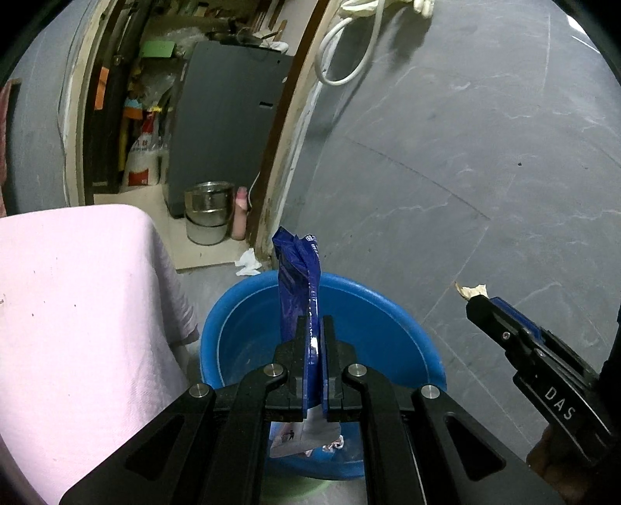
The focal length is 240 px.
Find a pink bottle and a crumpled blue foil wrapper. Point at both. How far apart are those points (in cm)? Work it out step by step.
Pink bottle: pixel (240, 213), depth: about 97.5 cm
Crumpled blue foil wrapper: pixel (299, 283), depth: about 13.8 cm
Gap in the image plane: about 37.2 cm
Depth gap = 97.5 - 13.8 = 83.7 cm
Straight-line distance = sqrt(gap in the image plane^2 + depth gap^2) = sqrt(37.2^2 + 83.7^2) = 91.6 cm
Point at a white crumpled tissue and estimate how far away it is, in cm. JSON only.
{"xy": [247, 263], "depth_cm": 93.7}
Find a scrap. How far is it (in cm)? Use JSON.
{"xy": [472, 290], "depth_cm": 14.4}
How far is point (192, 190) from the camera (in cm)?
82.8
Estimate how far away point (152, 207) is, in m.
1.051
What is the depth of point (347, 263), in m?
0.760
